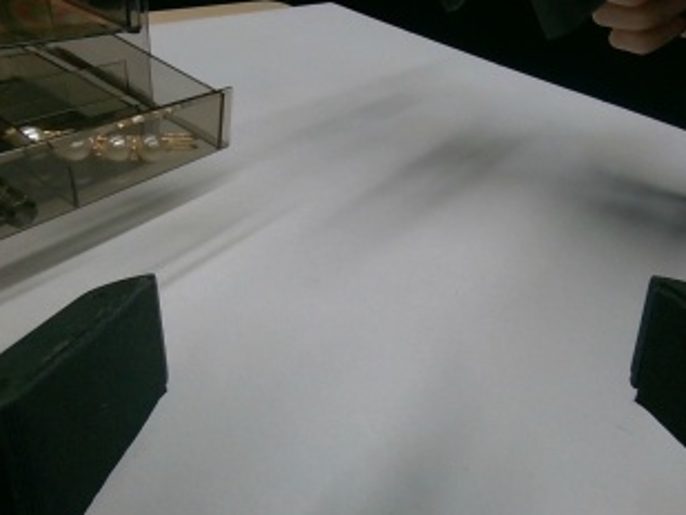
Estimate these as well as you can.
Q1. is the surface at (x=640, y=32) nearer to camera compared to the surface at (x=498, y=147)
A: No
B: Yes
A1. B

Q2. how far the surface at (x=516, y=81) from the surface at (x=640, y=32)
A: 2.3 inches
B: 9.5 inches
C: 1.1 inches
D: 4.6 inches
A2. B

Q3. What is the depth value of the surface at (x=320, y=105)?
A: 34.2 inches
B: 15.0 inches
C: 22.6 inches
D: 9.9 inches
A3. B

Q4. Checking: how far is the surface at (x=516, y=81) from my camera right now?
A: 202.2 inches
B: 94.1 inches
C: 20.4 inches
D: 43.8 inches
A4. C

